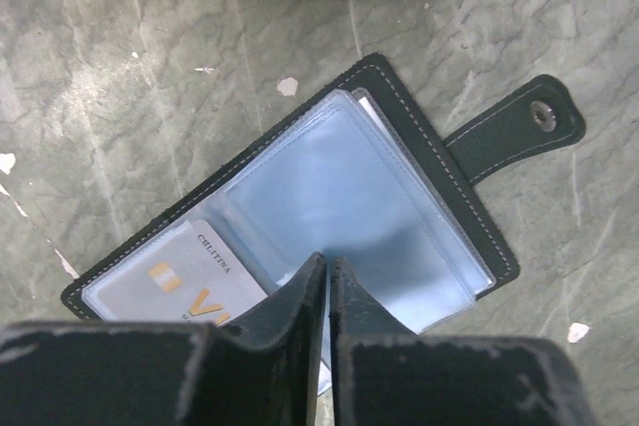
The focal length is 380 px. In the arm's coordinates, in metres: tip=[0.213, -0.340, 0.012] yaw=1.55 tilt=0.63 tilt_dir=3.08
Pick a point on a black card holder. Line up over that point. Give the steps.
Black card holder: at (532, 124)
Where the gripper would land: (328, 254)
Offset right in the picture ~ 0.075 m
Offset up in the picture ~ 0.052 m
Picture right, in the arm's axes = (cos(yaw), sin(yaw)) = (cos(1.55), sin(1.55)) = (0.021, 1.000)
Picture up, in the arm's axes = (-sin(yaw), cos(yaw)) = (-1.000, 0.021)
Move = offset right * picture right + offset up * picture up = 0.075 * (0.021, 1.000) + 0.052 * (-1.000, 0.021) = (-0.050, 0.076) m
Goal = tip + move = (0.213, -0.340) + (-0.050, 0.076) = (0.163, -0.264) m
Length of the move = sqrt((-0.050)**2 + 0.076**2) = 0.091 m
Lined up before moving (within 0.02 m)? 0.091 >= 0.02, so no
